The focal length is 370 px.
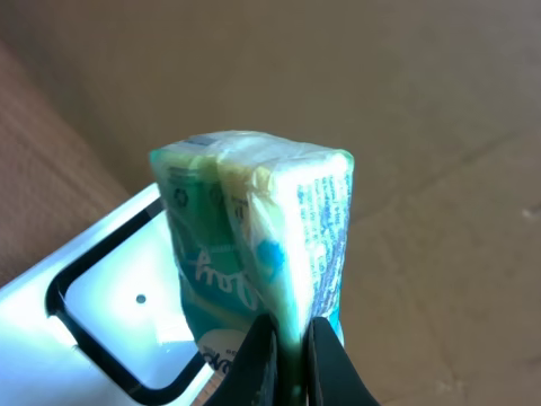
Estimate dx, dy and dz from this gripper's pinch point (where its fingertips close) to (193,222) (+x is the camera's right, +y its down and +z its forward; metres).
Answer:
(-0.027, -0.029, 0.000)

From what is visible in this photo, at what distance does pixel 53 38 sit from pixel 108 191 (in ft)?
0.388

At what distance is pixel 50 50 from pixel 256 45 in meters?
0.169

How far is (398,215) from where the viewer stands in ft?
0.726

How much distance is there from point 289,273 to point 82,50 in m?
0.266

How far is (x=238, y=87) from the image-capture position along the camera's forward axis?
232 mm

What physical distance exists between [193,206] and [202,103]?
0.560 ft

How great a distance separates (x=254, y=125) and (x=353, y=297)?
13.9 cm

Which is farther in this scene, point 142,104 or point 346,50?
point 142,104

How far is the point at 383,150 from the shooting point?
209 millimetres

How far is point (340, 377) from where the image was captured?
6.3cm

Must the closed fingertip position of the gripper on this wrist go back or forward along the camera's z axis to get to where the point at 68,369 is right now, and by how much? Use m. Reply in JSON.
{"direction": "forward", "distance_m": 0.051}

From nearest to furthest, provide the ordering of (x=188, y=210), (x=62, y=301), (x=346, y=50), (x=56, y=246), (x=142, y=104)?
(x=188, y=210) → (x=62, y=301) → (x=346, y=50) → (x=56, y=246) → (x=142, y=104)

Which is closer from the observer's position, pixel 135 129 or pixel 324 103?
pixel 324 103

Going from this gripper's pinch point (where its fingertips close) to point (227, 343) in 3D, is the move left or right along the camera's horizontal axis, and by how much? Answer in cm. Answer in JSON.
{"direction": "left", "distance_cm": 2.1}

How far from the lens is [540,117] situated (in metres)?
0.170

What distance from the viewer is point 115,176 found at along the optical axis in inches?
11.18

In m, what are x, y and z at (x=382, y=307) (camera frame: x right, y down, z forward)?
(0.080, 0.074, 0.253)

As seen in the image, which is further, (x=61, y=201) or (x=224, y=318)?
(x=61, y=201)

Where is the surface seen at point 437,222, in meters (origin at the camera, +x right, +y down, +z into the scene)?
(0.101, 0.012, 0.213)

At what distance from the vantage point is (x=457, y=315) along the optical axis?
23.3 centimetres

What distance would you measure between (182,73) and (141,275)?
13.9cm

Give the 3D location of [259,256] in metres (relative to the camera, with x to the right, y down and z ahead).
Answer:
(-0.002, 0.012, 0.080)

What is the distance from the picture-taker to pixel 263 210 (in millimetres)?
76

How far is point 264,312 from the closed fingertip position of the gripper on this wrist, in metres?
0.013

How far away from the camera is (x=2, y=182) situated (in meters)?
0.226

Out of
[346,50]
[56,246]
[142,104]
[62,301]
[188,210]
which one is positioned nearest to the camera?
[188,210]
